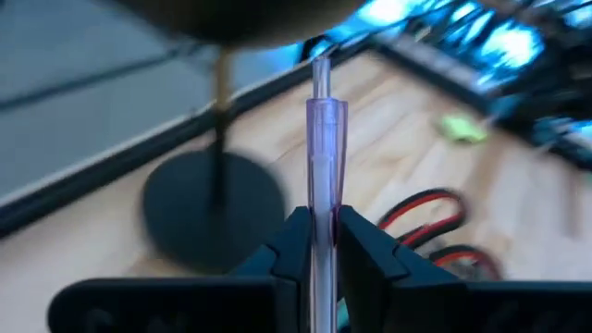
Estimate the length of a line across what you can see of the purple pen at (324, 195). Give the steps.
Real span ≈ 1.2 cm
Endpoints: (308, 195), (341, 195)
Span in the image = 341 − 308 = 33 px
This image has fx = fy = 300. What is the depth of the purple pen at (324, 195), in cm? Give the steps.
Distance from the camera = focal length × real span ÷ span in the image = 300 × 1.2 ÷ 33 = 10.9 cm
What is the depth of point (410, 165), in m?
0.458
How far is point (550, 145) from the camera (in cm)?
57.7
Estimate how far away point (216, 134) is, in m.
0.238
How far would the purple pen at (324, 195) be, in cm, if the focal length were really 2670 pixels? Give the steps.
Distance from the camera = focal length × real span ÷ span in the image = 2670 × 1.2 ÷ 33 = 97.1 cm
